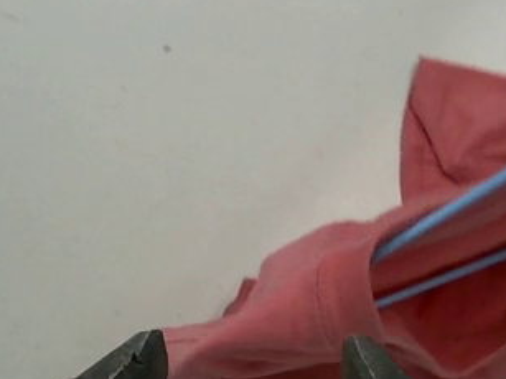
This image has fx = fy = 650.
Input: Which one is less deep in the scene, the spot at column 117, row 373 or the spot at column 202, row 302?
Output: The spot at column 117, row 373.
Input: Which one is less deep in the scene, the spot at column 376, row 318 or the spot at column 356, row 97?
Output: The spot at column 376, row 318.
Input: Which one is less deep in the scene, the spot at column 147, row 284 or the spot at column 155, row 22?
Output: The spot at column 147, row 284.
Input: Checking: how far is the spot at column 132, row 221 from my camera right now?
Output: About 56.2cm.
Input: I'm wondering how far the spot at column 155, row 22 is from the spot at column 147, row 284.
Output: About 25.8cm.
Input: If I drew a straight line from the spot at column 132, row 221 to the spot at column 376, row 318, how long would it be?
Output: About 38.2cm.
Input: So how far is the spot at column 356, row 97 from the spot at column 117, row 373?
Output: About 49.7cm.
